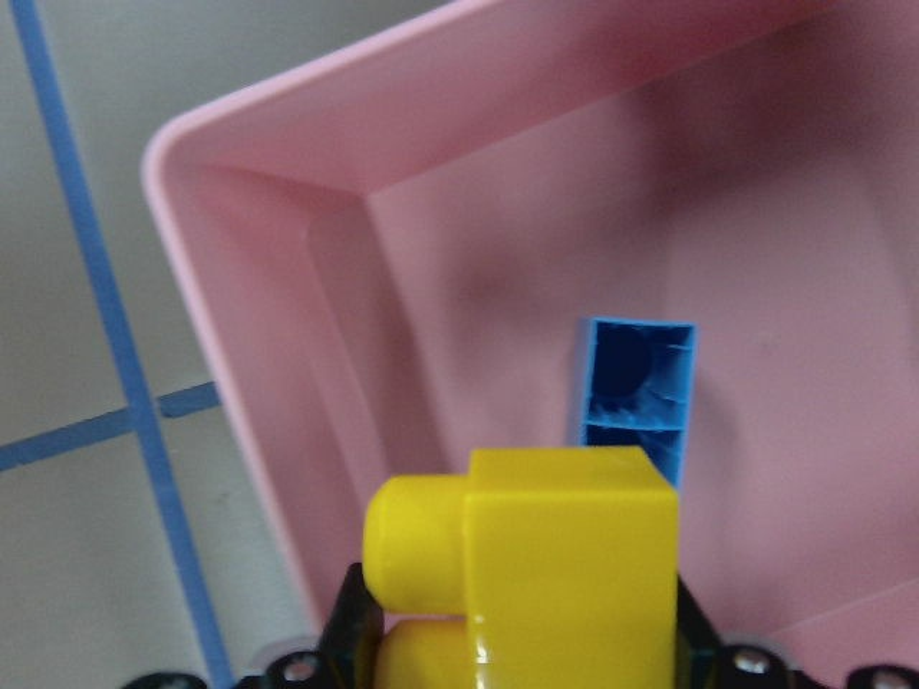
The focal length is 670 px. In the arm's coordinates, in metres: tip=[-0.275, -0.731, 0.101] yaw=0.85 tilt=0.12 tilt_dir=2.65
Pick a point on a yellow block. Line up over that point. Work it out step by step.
Yellow block: at (552, 553)
Where the gripper would land: (514, 585)
Gap right in the image ≈ 0.006 m
Gap up in the image ≈ 0.017 m
Image right, in the arm's axes = (cos(yaw), sin(yaw)) = (cos(0.85), sin(0.85)) = (0.660, 0.751)
Image up, in the arm's axes = (-sin(yaw), cos(yaw)) = (-0.751, 0.660)
Move = gap right · image right + gap up · image up = 0.006 · (0.660, 0.751) + 0.017 · (-0.751, 0.660) = (-0.009, 0.016) m
Goal = tip + move = (-0.275, -0.731) + (-0.009, 0.016) = (-0.284, -0.715) m
Length of the move = √((-0.009)² + 0.016²) = 0.018 m
Already lined up (within 0.02 m)? 0.018 < 0.02, so yes
